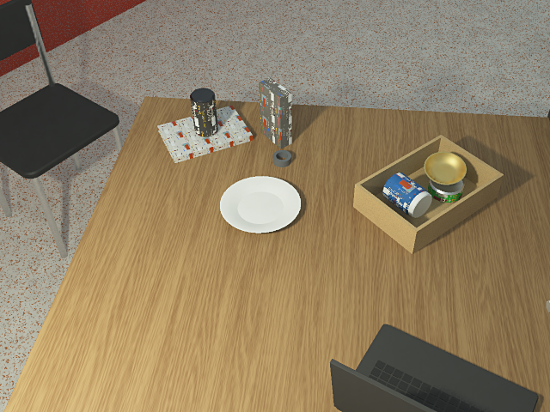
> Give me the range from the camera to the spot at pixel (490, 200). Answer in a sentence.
The z-distance from the camera to the spot at pixel (490, 200) is 1.60 m.
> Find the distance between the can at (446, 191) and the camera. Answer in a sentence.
From the lens, the can at (446, 191) is about 1.58 m away.
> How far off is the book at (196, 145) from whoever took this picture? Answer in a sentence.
From the lens, the book at (196, 145) is about 1.76 m away.
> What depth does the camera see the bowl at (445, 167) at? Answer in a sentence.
In this image, the depth of the bowl at (445, 167) is roughly 1.63 m.
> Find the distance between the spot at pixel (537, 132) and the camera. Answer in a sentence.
The spot at pixel (537, 132) has a depth from the camera of 1.80 m.
